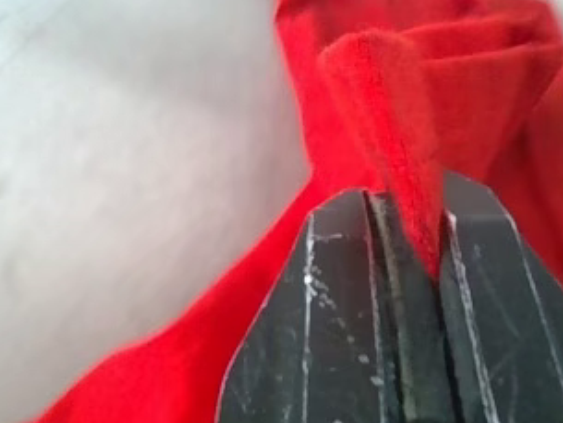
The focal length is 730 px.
front-most of the surface at 292,165, the surface at 96,340 ... the surface at 96,340
the surface at 200,294 distance to camera ... 23.4 centimetres
the surface at 133,10 distance from lens ... 34.6 centimetres
